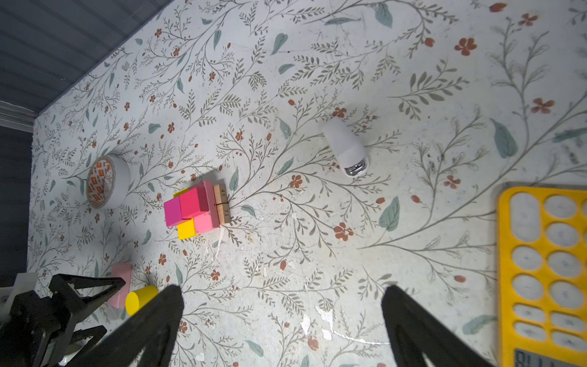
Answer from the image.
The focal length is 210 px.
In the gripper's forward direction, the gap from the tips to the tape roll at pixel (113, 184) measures 25.4 cm.
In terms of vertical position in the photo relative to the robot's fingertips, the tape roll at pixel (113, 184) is further up.
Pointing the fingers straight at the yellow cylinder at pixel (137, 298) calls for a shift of 20.3 cm left and 18.4 cm down.
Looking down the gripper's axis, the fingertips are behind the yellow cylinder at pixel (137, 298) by 12.8 cm.
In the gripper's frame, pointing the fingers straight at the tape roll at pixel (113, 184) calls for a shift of 28.9 cm left and 8.0 cm down.
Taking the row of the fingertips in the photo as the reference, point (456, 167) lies above it.
